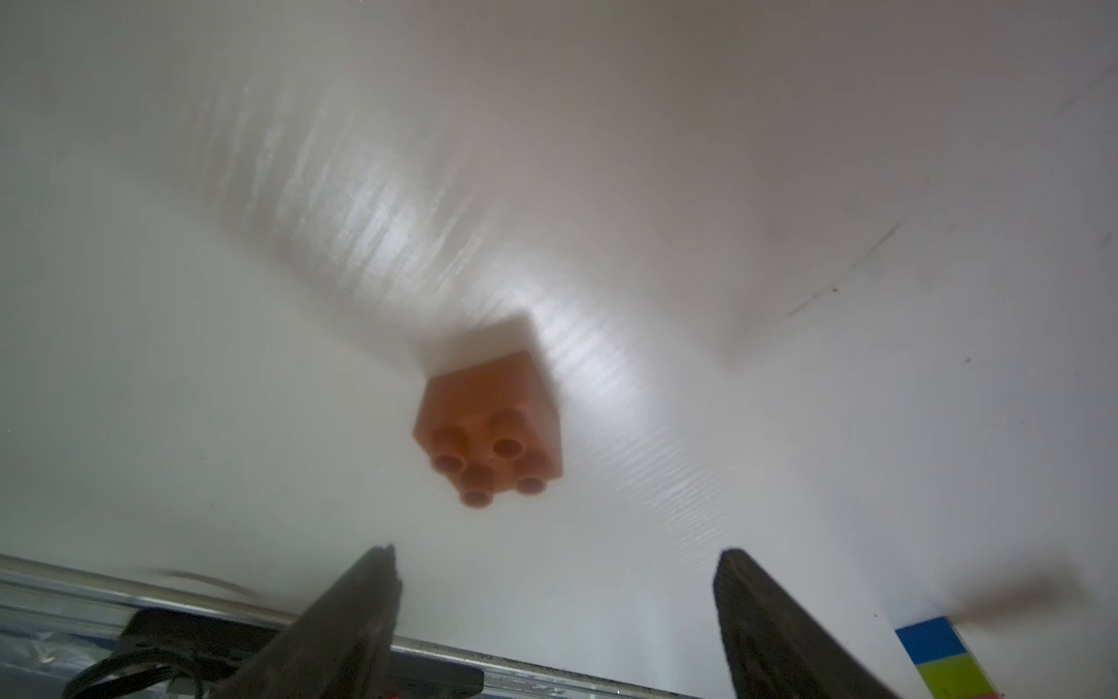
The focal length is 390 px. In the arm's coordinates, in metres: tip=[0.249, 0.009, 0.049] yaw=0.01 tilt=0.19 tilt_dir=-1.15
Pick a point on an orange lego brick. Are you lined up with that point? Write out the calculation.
Orange lego brick: at (487, 423)
Going straight down, the gripper lands at: (551, 491)
Offset right in the image ~ -0.017 m
Offset up in the image ~ 0.023 m
Image right, in the arm's axes = (cos(yaw), sin(yaw)) = (cos(0.01), sin(0.01)) = (1.000, 0.010)
Image up, in the arm's axes = (-sin(yaw), cos(yaw)) = (-0.010, 1.000)
Move = offset right * image right + offset up * image up = -0.017 * (1.000, 0.010) + 0.023 * (-0.010, 1.000) = (-0.017, 0.023) m
New position = tip + move = (0.249, 0.009) + (-0.017, 0.023) = (0.232, 0.032) m
Distance to move = sqrt((-0.017)**2 + 0.023**2) = 0.029 m
Lined up (within 0.02 m)? 0.029 >= 0.02, so no
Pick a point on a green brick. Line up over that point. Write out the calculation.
Green brick: at (952, 678)
Going straight down, the gripper lands at: (551, 491)
Offset right in the image ~ 0.256 m
Offset up in the image ~ -0.212 m
Image right, in the arm's axes = (cos(yaw), sin(yaw)) = (cos(0.01), sin(0.01)) = (1.000, 0.010)
Image up, in the arm's axes = (-sin(yaw), cos(yaw)) = (-0.010, 1.000)
Move = offset right * image right + offset up * image up = 0.256 * (1.000, 0.010) + (-0.212) * (-0.010, 1.000) = (0.258, -0.209) m
New position = tip + move = (0.249, 0.009) + (0.258, -0.209) = (0.507, -0.200) m
Distance to move = sqrt(0.258**2 + (-0.209)**2) = 0.332 m
Lined up before moving (within 0.02 m)? 0.332 >= 0.02, so no
